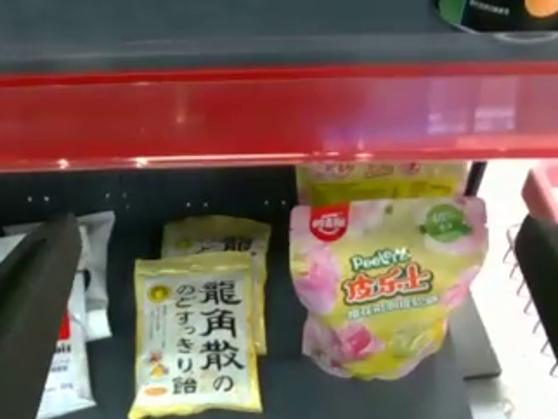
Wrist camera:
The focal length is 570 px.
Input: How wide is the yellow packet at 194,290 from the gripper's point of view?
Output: 12 centimetres
